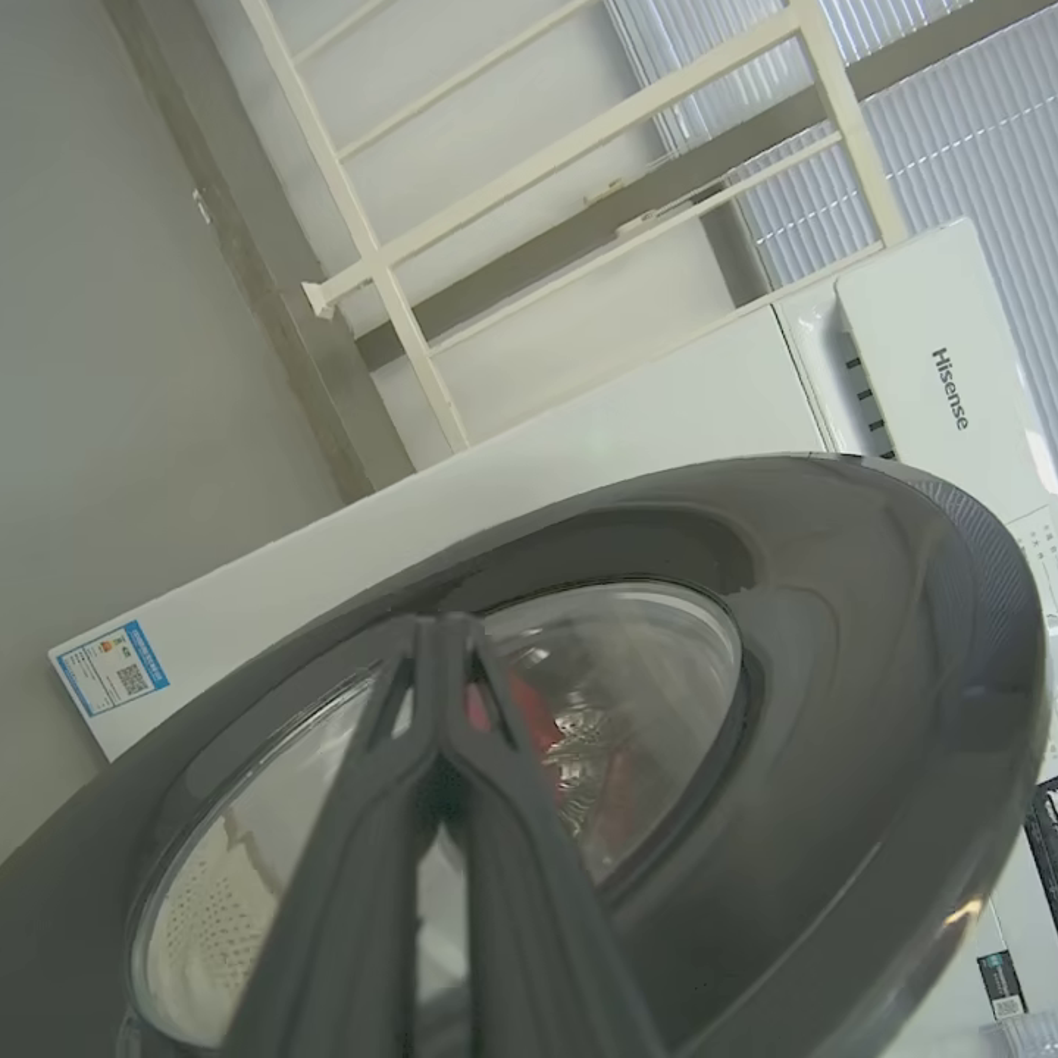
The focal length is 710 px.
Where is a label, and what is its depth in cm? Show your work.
Location: (112, 666)
Opposite edges: (97, 638), (127, 702)
Size in pixels = sqrt((127 - 97)**2 + (702 - 638)**2) = 71 px
Actual size ~ 6.3 cm
Depth = focal length * actual size / size in pixels = 710 * 6.3 / 71 = 63.0 cm
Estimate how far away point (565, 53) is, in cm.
107.9
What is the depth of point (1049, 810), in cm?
48.7
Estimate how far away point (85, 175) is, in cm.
95.3
